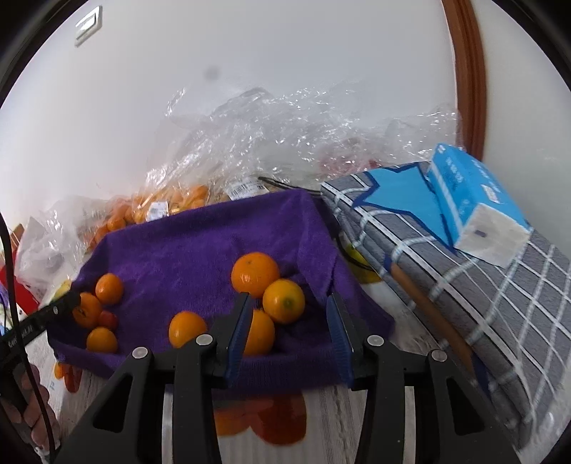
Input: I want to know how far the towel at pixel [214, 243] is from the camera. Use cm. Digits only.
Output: 25.9
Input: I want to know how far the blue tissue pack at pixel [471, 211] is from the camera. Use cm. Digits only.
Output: 13.8
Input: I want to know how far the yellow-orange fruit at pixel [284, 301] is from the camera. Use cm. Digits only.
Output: 15.0
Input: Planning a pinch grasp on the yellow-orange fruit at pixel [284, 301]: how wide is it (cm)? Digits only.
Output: 3.2
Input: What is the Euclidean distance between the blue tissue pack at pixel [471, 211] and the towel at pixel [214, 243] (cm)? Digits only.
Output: 27.6
